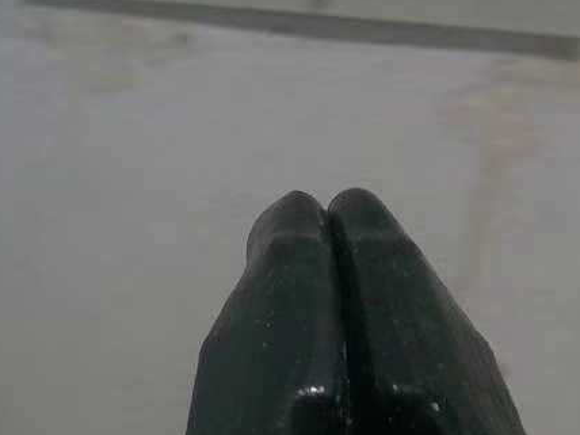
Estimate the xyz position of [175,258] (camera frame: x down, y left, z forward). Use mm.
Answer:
(27, 76, 363)

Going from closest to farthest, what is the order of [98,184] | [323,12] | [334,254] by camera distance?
[334,254] < [323,12] < [98,184]

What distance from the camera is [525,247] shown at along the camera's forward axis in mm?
320

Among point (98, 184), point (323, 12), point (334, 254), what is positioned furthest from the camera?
point (98, 184)

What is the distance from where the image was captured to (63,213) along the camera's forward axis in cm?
36.0

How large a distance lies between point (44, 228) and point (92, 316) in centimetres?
7.6

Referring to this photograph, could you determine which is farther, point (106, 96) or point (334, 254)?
point (106, 96)

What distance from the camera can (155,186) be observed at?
13.30 inches

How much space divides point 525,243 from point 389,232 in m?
0.269

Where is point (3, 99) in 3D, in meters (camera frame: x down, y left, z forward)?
(-0.072, 0.175, 0.324)

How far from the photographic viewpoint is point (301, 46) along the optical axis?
28.0 centimetres

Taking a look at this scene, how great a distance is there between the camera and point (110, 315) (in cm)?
39.8

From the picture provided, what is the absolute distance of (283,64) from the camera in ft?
0.940

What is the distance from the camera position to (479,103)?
0.926 ft

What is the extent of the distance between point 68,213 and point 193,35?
0.153 metres

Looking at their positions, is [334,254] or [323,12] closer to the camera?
[334,254]

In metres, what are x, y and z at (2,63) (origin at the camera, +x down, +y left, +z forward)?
(-0.091, 0.170, 0.312)

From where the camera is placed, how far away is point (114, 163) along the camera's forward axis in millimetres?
334

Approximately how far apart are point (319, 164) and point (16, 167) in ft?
0.645

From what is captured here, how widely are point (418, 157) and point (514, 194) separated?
5.7 centimetres

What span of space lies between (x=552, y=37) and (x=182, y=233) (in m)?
0.236

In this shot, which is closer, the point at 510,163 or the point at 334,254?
the point at 334,254

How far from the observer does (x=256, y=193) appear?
1.081 feet
